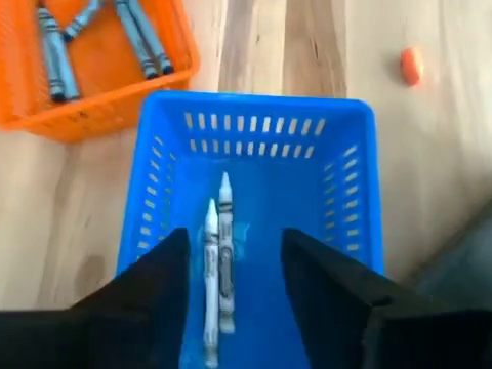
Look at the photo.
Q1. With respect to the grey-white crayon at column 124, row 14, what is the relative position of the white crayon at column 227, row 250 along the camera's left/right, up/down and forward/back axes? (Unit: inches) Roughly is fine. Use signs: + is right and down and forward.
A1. +3, +6, -2

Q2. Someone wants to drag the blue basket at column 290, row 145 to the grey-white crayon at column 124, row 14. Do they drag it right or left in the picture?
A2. left

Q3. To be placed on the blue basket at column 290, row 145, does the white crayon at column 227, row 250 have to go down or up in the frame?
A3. up

